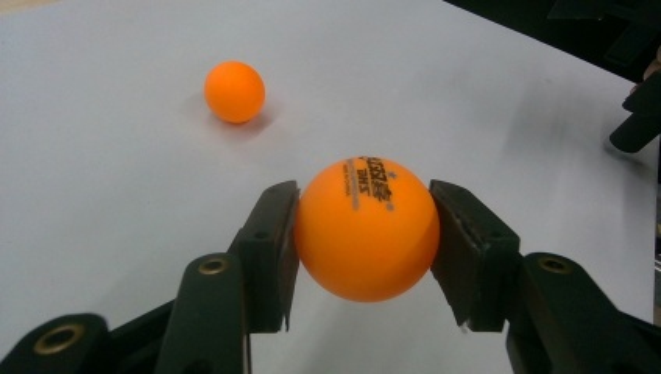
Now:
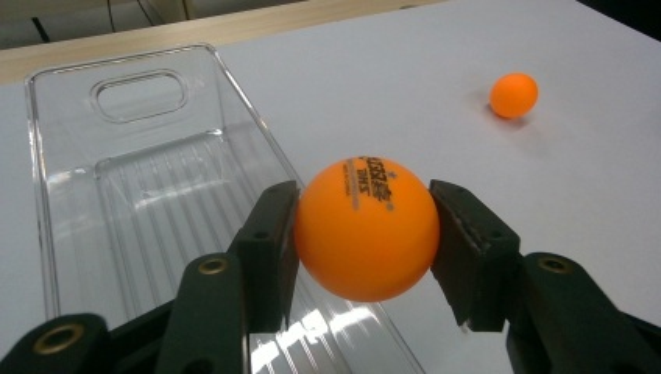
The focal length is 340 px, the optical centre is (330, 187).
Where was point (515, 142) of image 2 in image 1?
[251, 155]
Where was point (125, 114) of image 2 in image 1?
out of view
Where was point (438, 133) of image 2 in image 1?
[132, 172]
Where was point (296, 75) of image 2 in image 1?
out of view
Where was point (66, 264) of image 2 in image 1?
out of view
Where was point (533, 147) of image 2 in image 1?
[277, 155]
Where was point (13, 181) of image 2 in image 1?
out of view
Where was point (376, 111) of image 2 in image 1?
[24, 161]
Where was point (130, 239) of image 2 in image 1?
out of view
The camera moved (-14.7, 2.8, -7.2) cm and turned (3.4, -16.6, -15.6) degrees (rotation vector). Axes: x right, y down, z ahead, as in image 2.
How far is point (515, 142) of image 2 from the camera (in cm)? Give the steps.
Same point in image 1: (251, 155)
Lens distortion: small
Corrected for the turn = (251, 155) rotated by (-3.4, 16.6, 15.6) degrees = (358, 169)
Parallax in x = 358 - 515 = -157 px
Pixels from centre = 358 - 330 = 28 px
Depth = (focal length × move right - pixels from centre × move ahead) / parallax = (340 × (-14.7) - 28 × (-7.2)) / (-157) = (-4998 - (-201.6)) / (-157) = -4796.4 / (-157) = 30.6 cm
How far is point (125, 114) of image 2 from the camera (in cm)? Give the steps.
Same point in image 1: out of view, so can't triangulate
Depth by eye ≈ 22.6 cm
